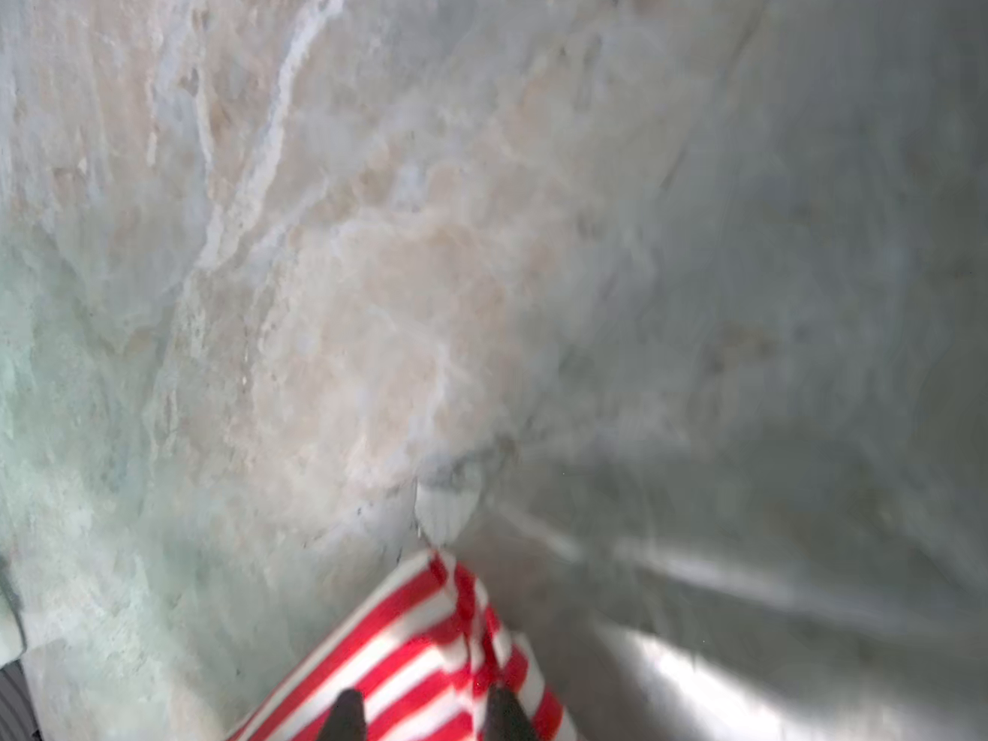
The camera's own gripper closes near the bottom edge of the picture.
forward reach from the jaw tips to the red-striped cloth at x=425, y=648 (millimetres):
24
